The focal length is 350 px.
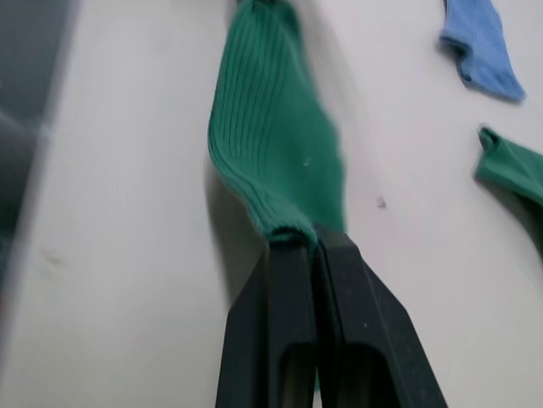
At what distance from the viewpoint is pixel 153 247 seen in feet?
0.448

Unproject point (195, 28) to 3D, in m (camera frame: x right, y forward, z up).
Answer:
(-0.046, 0.206, 0.105)

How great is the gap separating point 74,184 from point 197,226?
51 millimetres

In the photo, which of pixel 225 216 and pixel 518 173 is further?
pixel 518 173

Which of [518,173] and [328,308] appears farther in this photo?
[518,173]

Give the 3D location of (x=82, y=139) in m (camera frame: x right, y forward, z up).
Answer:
(-0.081, 0.148, 0.027)

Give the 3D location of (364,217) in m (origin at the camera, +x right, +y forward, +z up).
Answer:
(0.049, 0.183, -0.007)

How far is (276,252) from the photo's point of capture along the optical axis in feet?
0.238

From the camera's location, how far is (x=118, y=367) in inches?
4.49

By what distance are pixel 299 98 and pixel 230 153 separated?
0.167ft

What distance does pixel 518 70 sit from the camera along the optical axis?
347mm

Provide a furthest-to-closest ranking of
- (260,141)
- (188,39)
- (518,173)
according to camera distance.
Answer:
1. (518,173)
2. (188,39)
3. (260,141)

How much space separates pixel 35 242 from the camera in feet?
0.405

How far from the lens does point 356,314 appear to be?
0.200ft

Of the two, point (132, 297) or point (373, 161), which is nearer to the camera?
point (132, 297)

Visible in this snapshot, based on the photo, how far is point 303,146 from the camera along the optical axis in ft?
0.522

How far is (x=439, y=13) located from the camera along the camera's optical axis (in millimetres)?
344

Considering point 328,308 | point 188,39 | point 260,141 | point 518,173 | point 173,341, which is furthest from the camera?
point 518,173

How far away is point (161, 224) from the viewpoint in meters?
0.142

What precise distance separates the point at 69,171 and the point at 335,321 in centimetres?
12.6

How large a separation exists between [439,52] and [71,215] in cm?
31.4

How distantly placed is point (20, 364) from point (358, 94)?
0.723 ft

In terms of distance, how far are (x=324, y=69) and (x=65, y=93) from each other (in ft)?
0.505
